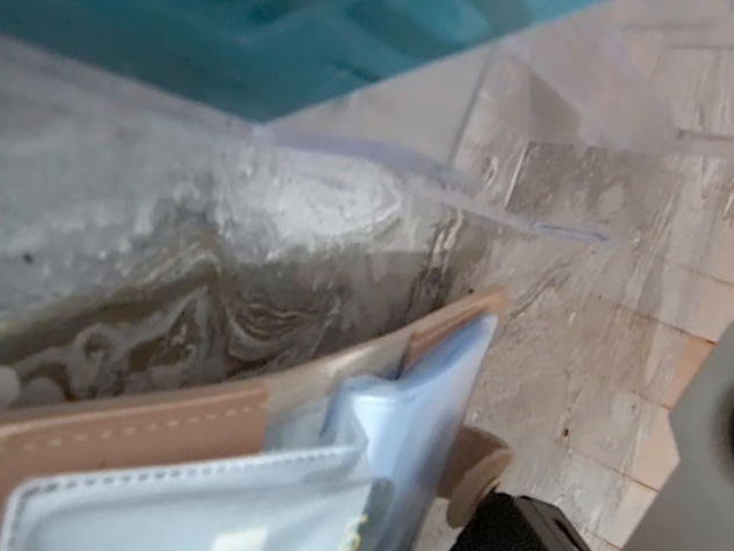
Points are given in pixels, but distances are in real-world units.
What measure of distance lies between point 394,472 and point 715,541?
0.061 metres

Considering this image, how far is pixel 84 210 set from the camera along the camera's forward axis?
0.086 metres

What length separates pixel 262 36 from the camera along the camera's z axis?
0.072 metres

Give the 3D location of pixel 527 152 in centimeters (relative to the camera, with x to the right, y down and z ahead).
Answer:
(3.8, -2.7, 19.3)

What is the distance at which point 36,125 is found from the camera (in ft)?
0.256

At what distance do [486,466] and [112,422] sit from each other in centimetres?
11.8

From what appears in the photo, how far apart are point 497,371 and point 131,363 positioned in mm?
151

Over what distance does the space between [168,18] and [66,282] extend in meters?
0.035

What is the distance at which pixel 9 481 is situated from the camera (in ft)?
0.274

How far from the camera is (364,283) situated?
0.478 feet

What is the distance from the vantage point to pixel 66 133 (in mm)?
81

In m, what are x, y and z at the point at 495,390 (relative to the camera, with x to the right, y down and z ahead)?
(0.038, 0.034, 0.236)

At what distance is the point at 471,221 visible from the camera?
7.01 inches

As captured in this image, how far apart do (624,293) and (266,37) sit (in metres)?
0.305

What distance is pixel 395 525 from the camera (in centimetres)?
16.2

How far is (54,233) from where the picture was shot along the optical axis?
84mm

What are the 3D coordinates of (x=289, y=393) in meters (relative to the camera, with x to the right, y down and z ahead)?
(-0.013, 0.018, 0.120)
